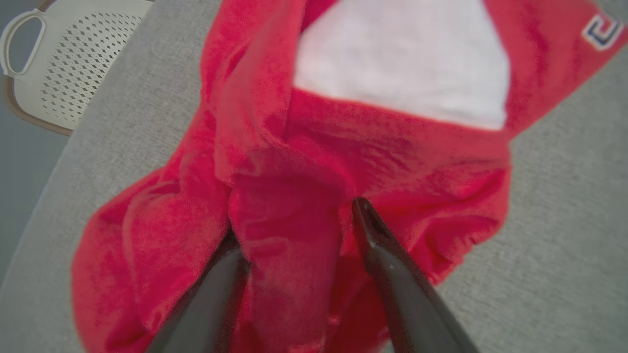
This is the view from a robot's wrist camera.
The distance of the white perforated basket seen at [73, 59] from point [529, 315] is about 29.1 inches.
Looking through the camera, point [488, 243] is about 4.3 inches away.
The distance between the lens and point [529, 315] is 4.1 inches.
From the lens, the white perforated basket seen at [73, 59] is about 17.6 inches away.
